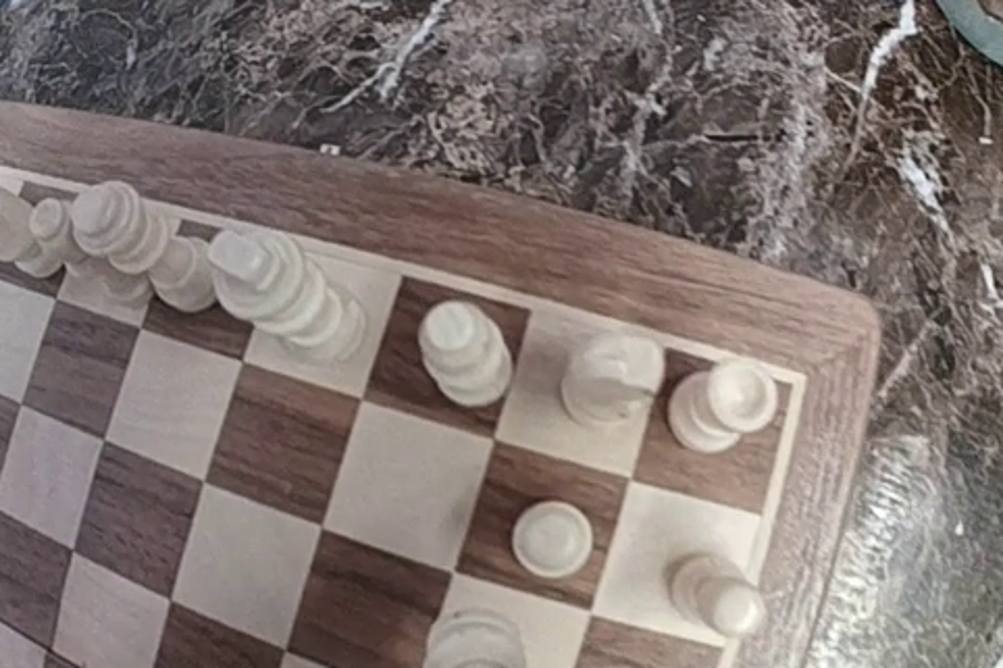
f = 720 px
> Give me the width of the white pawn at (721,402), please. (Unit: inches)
Roughly 0.5 in.
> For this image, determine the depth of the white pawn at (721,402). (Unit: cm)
Somewhere near 12.0 cm.
